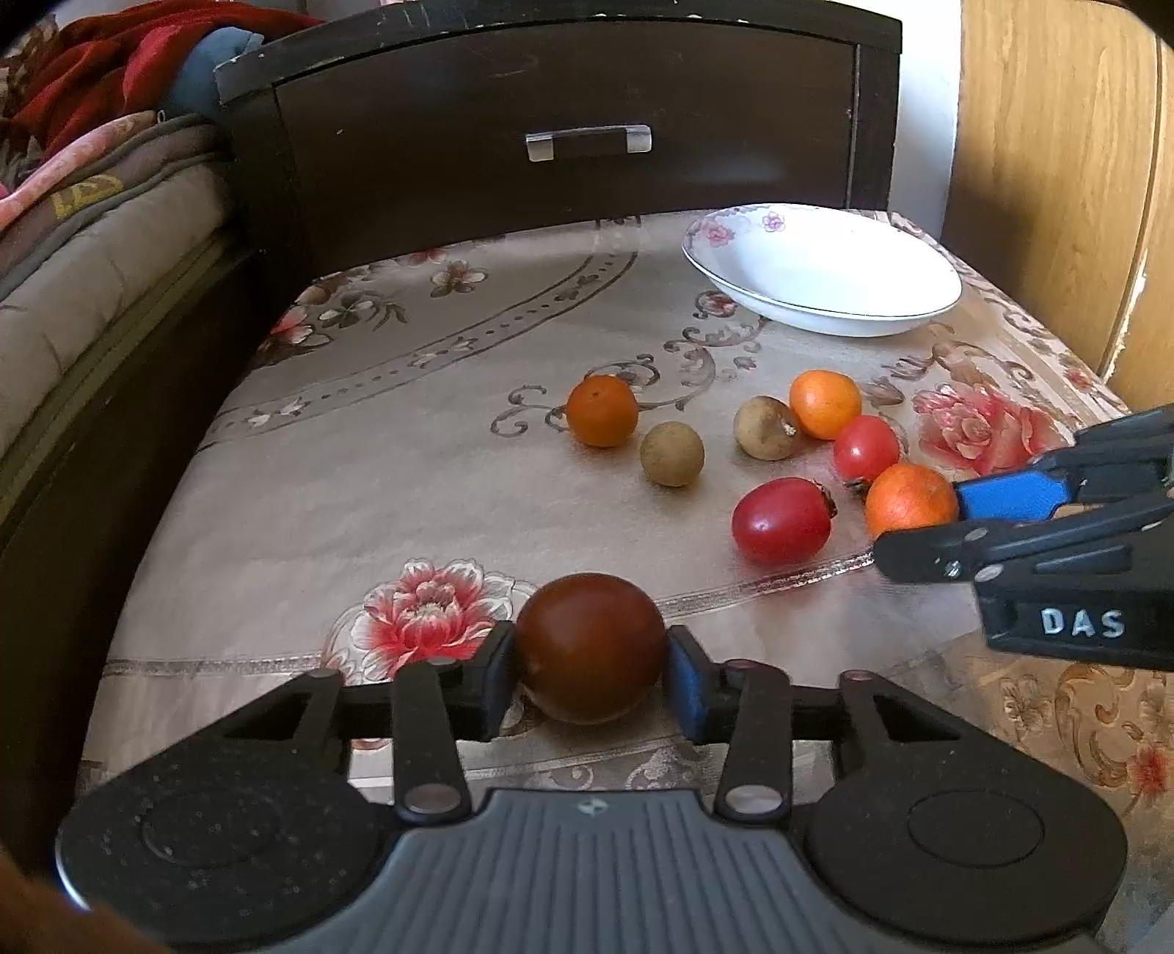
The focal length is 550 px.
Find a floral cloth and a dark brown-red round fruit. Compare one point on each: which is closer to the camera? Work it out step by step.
Floral cloth: at (412, 411), depth ≈ 26.4 cm
Dark brown-red round fruit: at (590, 646), depth ≈ 12.5 cm
Compare the depths: 12.5 < 26.4
Closer: dark brown-red round fruit
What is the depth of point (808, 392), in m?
0.216
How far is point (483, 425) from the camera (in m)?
0.252
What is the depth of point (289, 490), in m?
0.228
